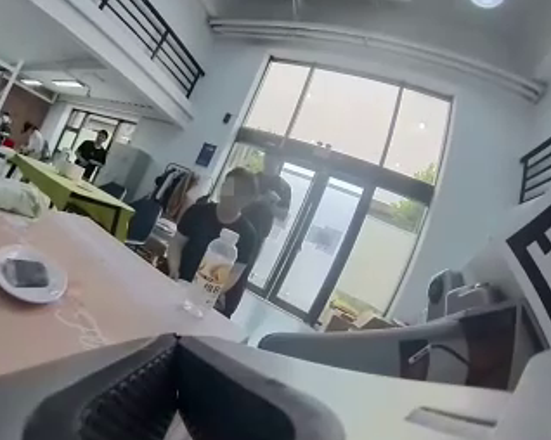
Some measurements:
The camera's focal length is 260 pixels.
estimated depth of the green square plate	not in frame
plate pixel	x=9, y=283
